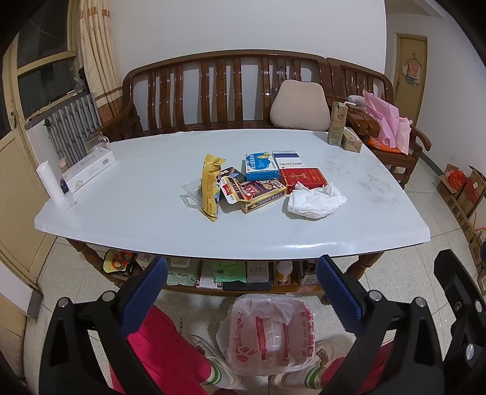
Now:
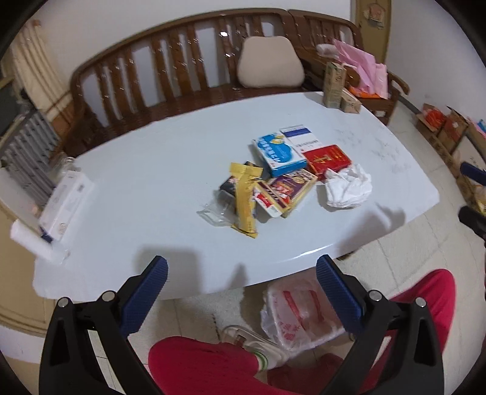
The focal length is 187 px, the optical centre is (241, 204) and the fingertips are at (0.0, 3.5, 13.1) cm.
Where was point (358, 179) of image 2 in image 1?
[325, 195]
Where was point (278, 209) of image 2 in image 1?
[235, 197]
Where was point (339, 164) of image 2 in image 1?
[312, 182]
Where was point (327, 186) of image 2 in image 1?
[291, 194]
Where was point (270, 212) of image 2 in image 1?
[228, 199]
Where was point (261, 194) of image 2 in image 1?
[226, 185]
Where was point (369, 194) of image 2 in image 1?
[333, 208]
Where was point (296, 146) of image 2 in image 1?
[279, 164]
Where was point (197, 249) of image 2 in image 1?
[166, 221]
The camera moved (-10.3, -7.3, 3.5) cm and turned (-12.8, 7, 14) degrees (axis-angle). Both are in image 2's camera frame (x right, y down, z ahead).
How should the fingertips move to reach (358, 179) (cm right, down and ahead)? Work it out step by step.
In image 1: (325, 195)
Lens distortion: too large to triangulate
Estimated depth ~ 27.0 cm
Right of the camera ~ 19.8 cm
Down from the camera ~ -4.2 cm
Offset = (right, down, depth) - fingertips = (19.8, -4.2, 27.0) - (0.0, 3.5, 13.1) = (19.8, -7.7, 13.9) cm
Between the fingers? no
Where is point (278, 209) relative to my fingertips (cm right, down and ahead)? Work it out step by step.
In image 1: (235, 197)
Lens distortion: small
Corrected for the turn = (235, 197) rotated by (12.8, -7, -14) degrees = (205, 159)
Parallax in x = 205 - 278 = -73 px
Pixels from centre = 205 - 241 = -36 px
Depth = (focal length * move right - pixels from centre * move ahead) / parallax = (187 * (-10.3) - (-36) * 3.5) / (-73) = (-1926.1 - (-126)) / (-73) = -1800.1 / (-73) = 24.7 cm
Right of the camera = (x - centre x) * depth / focal length = (278 - 241) * 24.7 / 187 = 4.9 cm
Down from the camera = (y - centre y) * depth / focal length = (209 - 204) * 24.7 / 187 = 0.7 cm
Offset = (right, down, depth) - fingertips = (4.9, 0.7, 24.7) - (0.0, 3.5, 13.1) = (4.9, -2.8, 11.6) cm
Between the fingers? no
